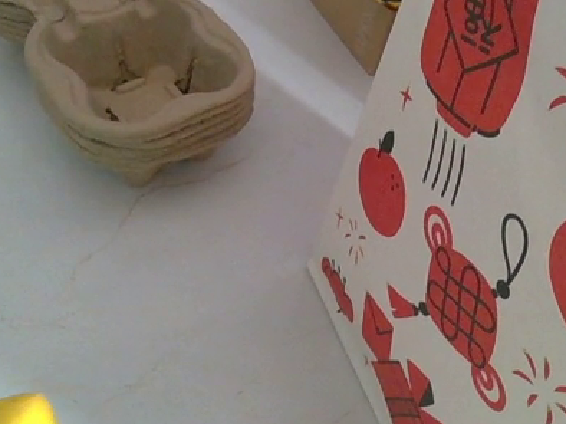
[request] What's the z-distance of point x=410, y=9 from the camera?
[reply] Somewhere near 6.9 in.
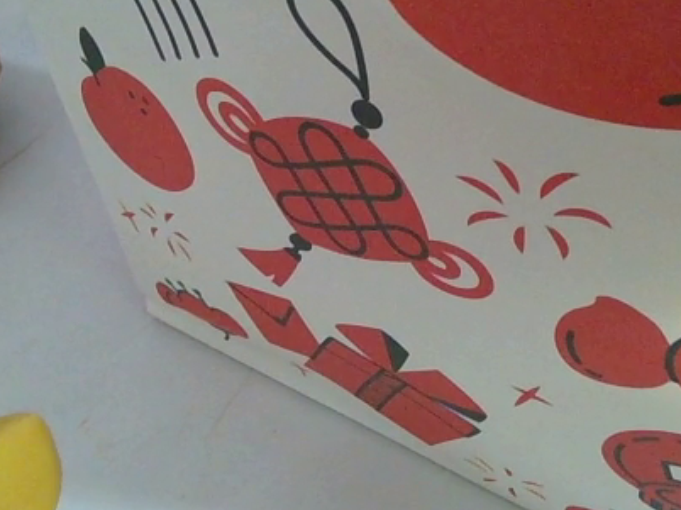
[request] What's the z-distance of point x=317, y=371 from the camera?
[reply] Somewhere near 8.3 in.
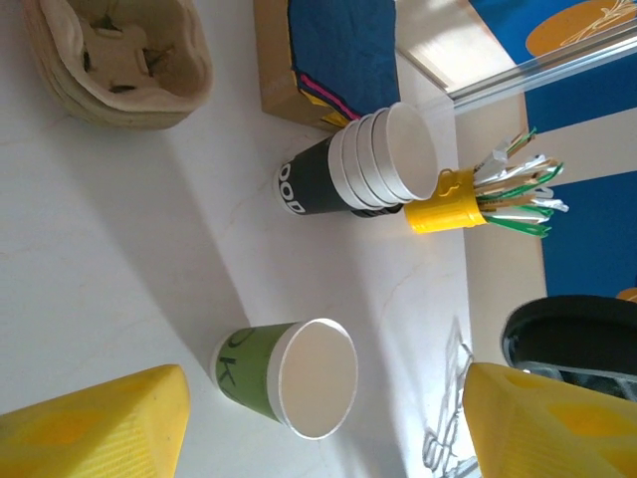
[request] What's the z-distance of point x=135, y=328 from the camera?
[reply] Somewhere near 12.1 in.
